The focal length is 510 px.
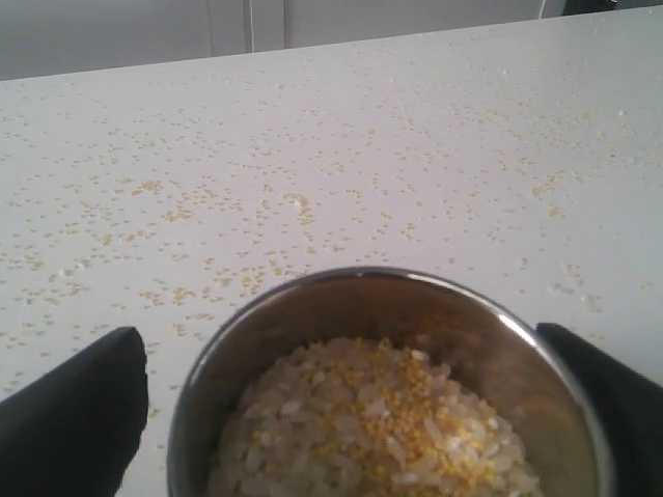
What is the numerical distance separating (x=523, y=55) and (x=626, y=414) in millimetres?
387

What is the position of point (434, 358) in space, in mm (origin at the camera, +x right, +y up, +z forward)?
(22, -24, 113)

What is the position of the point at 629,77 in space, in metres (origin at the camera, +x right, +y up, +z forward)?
(0.224, 0.129, 0.384)

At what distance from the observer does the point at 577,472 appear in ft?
0.32

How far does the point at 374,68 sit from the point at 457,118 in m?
0.09

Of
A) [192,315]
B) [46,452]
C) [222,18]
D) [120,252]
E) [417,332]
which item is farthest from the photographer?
[222,18]

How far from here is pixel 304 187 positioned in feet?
0.86

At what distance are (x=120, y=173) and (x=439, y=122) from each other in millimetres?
189

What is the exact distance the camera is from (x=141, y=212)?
242mm

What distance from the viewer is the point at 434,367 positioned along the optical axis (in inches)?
4.44

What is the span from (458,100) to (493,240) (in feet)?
0.48

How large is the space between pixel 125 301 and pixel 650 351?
0.20 meters

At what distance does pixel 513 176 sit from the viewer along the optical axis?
0.900ft

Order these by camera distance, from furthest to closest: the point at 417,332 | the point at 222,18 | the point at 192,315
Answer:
the point at 222,18 > the point at 192,315 > the point at 417,332

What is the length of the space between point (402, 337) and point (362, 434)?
0.02 meters

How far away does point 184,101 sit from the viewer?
32.9 centimetres

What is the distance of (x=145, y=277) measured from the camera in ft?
0.69

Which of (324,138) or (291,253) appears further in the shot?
(324,138)

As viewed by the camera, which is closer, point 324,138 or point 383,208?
point 383,208

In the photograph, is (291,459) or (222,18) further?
(222,18)

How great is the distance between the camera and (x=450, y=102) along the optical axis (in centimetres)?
34.0

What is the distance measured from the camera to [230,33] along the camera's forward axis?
791 millimetres

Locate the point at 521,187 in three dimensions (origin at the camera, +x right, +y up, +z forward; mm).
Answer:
(99, 32, 267)
